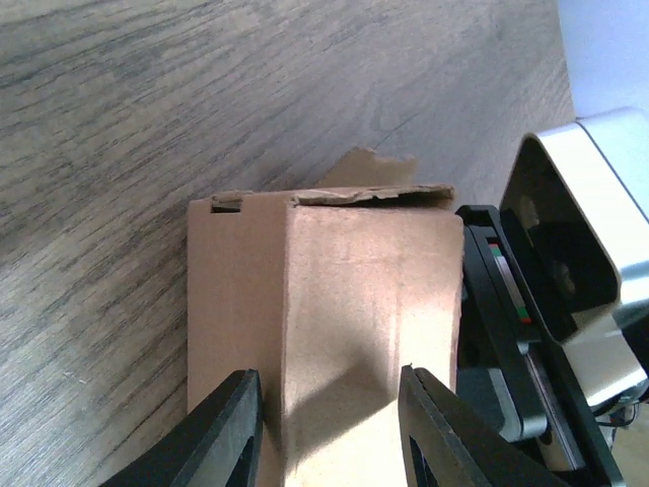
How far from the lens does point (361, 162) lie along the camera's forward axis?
0.217 metres

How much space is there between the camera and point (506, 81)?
37.4 cm

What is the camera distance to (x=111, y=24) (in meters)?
0.147

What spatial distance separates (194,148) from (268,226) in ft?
0.316

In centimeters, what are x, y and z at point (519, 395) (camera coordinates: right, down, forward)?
(5.6, 4.3, 11.5)

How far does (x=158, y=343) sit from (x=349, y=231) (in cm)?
11.3

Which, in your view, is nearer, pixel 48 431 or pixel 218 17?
pixel 48 431

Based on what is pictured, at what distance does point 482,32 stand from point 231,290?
1.106 feet

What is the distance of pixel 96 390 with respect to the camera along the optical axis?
0.148 m

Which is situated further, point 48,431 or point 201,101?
point 201,101

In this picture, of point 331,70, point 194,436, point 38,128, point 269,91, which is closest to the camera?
point 194,436

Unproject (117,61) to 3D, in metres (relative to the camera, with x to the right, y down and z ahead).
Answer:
(-0.080, -0.070, 0.148)

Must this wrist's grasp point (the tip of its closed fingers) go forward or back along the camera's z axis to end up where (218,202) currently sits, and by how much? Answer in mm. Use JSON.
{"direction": "forward", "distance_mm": 37}

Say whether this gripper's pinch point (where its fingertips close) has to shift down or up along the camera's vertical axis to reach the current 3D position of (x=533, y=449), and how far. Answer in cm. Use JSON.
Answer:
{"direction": "down", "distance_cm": 2.9}

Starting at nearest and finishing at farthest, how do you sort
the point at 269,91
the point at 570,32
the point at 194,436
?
the point at 194,436 → the point at 269,91 → the point at 570,32

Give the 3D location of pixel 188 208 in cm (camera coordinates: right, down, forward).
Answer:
(-5.8, -1.6, 16.5)

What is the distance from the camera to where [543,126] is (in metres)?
0.442

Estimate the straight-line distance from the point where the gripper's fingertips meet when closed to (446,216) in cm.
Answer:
5.3

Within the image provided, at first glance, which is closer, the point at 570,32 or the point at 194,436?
the point at 194,436

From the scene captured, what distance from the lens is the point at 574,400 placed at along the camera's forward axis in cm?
11.9

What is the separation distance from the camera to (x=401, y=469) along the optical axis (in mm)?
101

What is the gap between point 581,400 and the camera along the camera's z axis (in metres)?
0.120

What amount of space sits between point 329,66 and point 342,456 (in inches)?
7.77

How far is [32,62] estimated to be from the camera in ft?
0.430

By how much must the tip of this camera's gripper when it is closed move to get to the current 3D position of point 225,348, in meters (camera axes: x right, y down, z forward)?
(-0.032, -0.004, 0.026)

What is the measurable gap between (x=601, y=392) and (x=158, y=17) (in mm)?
212

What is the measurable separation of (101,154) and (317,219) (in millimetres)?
105
